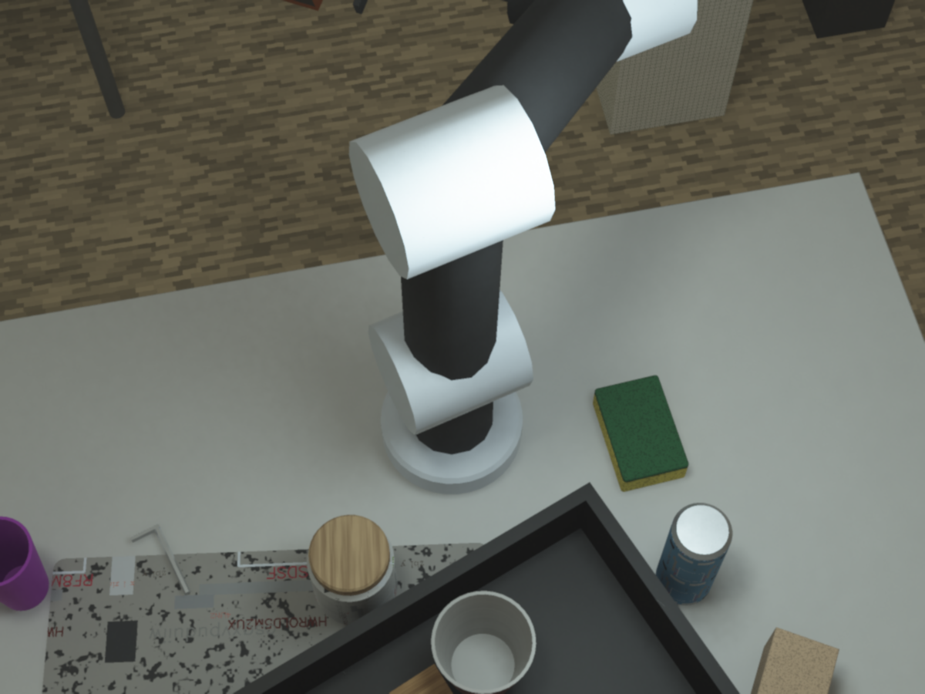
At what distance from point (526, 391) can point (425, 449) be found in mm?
132

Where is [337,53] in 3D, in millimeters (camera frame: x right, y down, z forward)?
(-224, -524, 2668)

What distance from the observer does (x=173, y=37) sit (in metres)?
2.686

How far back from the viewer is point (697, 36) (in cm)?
238.4

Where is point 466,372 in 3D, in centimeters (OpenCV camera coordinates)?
(0.4, 2.1, 128.0)

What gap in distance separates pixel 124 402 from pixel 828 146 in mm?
1499

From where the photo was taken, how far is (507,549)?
1353mm

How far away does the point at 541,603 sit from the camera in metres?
1.397

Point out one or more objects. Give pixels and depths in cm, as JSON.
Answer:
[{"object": "jar", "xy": [351, 567], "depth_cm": 131.6}, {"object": "cup", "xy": [483, 642], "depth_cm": 137.6}]

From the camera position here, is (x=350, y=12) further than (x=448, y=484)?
Yes

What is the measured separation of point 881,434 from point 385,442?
490 mm

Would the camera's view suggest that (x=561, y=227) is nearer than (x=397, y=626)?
No

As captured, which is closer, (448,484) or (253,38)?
(448,484)

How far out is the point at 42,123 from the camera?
8.531 feet

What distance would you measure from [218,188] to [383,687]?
4.443ft

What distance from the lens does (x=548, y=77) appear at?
43.47 inches

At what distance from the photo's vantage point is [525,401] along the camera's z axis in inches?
58.97

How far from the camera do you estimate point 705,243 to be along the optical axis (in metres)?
1.582
